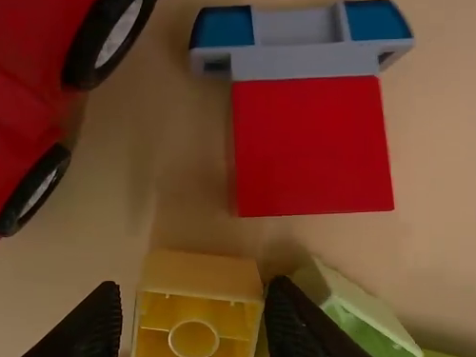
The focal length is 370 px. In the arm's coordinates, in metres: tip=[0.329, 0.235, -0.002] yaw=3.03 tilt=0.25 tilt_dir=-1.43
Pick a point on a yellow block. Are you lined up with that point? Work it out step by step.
Yellow block: at (195, 341)
Going straight down, the gripper lands at: (195, 299)
Error right in the image ≈ 0.000 m
Error up in the image ≈ -0.013 m
Image right, in the arm's axes = (cos(yaw), sin(yaw)) = (cos(3.03), sin(3.03)) = (-0.994, 0.111)
Image up, in the arm's axes = (-sin(yaw), cos(yaw)) = (-0.111, -0.994)
Move = error right × image right + error up × image up = 0.000 × (-0.994, 0.111) + (-0.013) × (-0.111, -0.994) = (0.001, 0.013) m
Goal = tip + move = (0.329, 0.235) + (0.001, 0.013) = (0.330, 0.248) m
Length of the move = √(0.001² + 0.013²) = 0.013 m
Lined up (within 0.02 m)? 0.013 < 0.02, so yes
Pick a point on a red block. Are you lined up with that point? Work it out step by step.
Red block: at (314, 147)
Going straight down, the gripper lands at: (195, 299)
Error right in the image ≈ 0.026 m
Error up in the image ≈ 0.040 m
Image right, in the arm's axes = (cos(yaw), sin(yaw)) = (cos(3.03), sin(3.03)) = (-0.994, 0.111)
Image up, in the arm's axes = (-sin(yaw), cos(yaw)) = (-0.111, -0.994)
Move = error right × image right + error up × image up = 0.026 × (-0.994, 0.111) + 0.040 × (-0.111, -0.994) = (-0.030, -0.037) m
Goal = tip + move = (0.329, 0.235) + (-0.030, -0.037) = (0.299, 0.198) m
Length of the move = √((-0.030)² + (-0.037)²) = 0.048 m
Lined up (within 0.02 m)? 0.048 ≥ 0.02, so no
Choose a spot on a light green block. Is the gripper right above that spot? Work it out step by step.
Light green block: at (362, 318)
Going straight down, the gripper lands at: (195, 299)
Error right in the image ≈ 0.042 m
Error up in the image ≈ -0.003 m
Image right, in the arm's axes = (cos(yaw), sin(yaw)) = (cos(3.03), sin(3.03)) = (-0.994, 0.111)
Image up, in the arm's axes = (-sin(yaw), cos(yaw)) = (-0.111, -0.994)
Move = error right × image right + error up × image up = 0.042 × (-0.994, 0.111) + (-0.003) × (-0.111, -0.994) = (-0.041, 0.008) m
Goal = tip + move = (0.329, 0.235) + (-0.041, 0.008) = (0.288, 0.243) m
Length of the move = √((-0.041)² + 0.008²) = 0.042 m
Lined up (within 0.02 m)? 0.042 ≥ 0.02, so no
